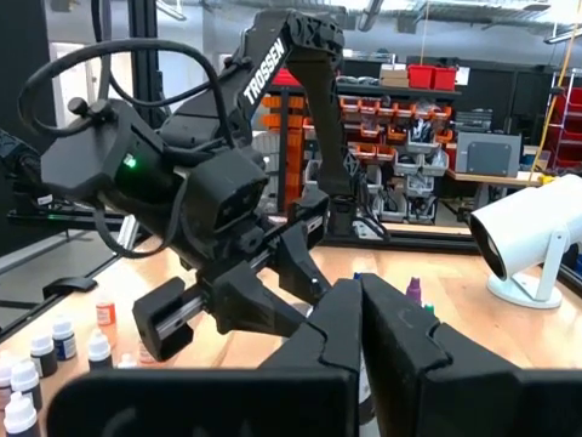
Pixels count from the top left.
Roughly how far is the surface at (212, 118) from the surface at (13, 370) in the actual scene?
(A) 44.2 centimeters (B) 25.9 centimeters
B
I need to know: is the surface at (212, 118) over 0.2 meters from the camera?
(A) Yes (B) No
A
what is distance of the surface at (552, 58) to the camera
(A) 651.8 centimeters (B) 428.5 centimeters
B
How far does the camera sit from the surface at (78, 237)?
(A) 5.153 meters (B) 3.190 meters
B
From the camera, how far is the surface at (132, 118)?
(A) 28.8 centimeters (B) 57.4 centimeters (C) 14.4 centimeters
A
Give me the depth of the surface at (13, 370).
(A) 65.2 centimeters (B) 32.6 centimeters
B
